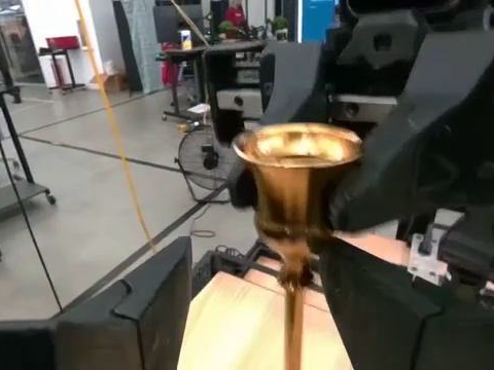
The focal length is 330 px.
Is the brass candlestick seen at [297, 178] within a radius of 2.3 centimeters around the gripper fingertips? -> Nope
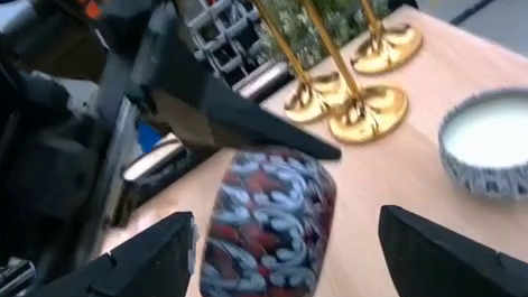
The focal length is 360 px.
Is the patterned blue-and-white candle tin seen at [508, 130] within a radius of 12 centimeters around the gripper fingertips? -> Nope
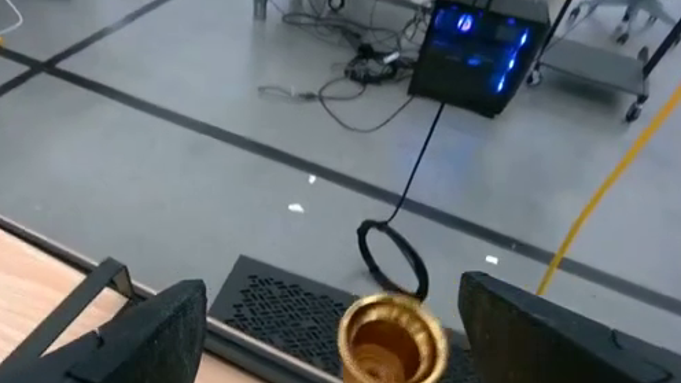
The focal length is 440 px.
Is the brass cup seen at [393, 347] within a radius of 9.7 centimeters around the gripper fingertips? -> Yep
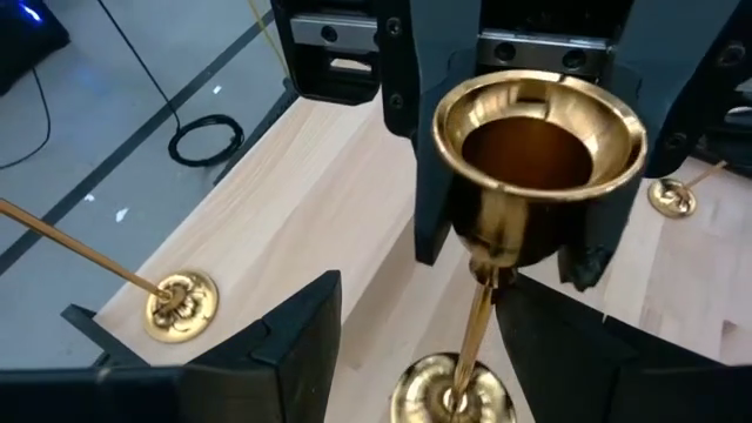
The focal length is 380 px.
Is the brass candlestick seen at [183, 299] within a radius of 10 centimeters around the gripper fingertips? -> Nope
